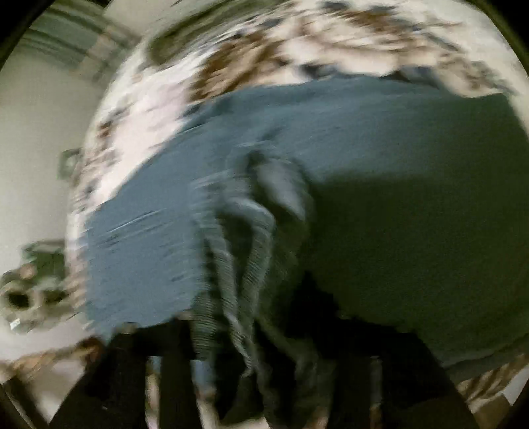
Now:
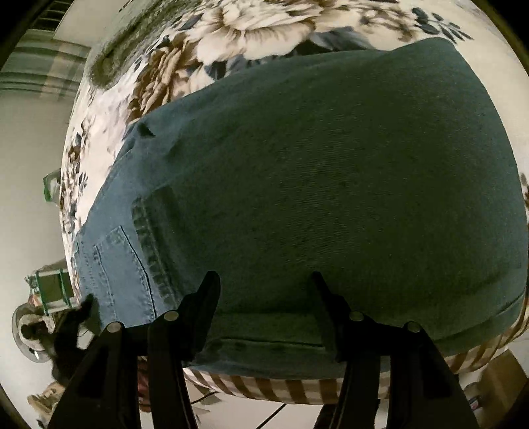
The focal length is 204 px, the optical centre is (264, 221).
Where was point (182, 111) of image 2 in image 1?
[273, 100]
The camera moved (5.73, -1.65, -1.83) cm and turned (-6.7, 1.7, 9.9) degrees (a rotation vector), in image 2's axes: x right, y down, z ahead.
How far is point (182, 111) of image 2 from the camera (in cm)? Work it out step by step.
Match in image 1: (273, 100)
Lens distortion: too large to triangulate
Depth by eye ≈ 15.1 cm
